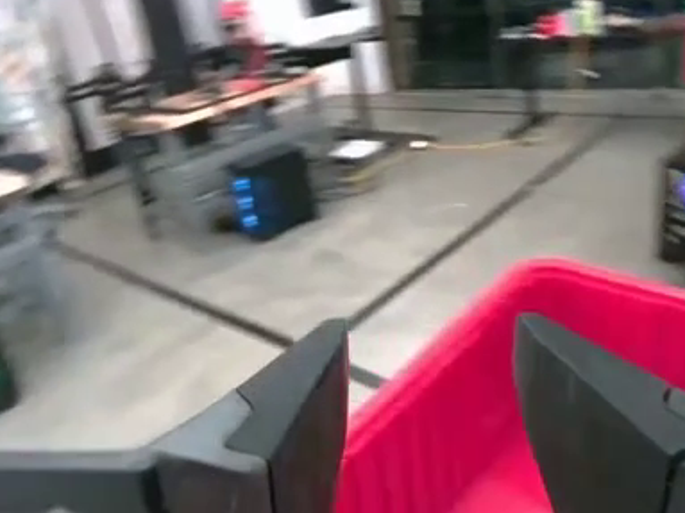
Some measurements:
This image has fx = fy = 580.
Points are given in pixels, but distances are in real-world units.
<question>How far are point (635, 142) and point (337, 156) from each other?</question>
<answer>2.25 m.</answer>
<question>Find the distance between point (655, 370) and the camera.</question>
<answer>0.60 m.</answer>
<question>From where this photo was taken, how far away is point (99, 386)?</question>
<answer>2.56 m.</answer>
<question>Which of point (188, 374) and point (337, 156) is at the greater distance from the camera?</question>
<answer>Point (337, 156).</answer>
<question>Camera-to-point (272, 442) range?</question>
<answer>0.06 m.</answer>
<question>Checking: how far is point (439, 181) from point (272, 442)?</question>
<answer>4.14 m.</answer>
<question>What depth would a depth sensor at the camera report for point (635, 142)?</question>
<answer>4.13 m.</answer>
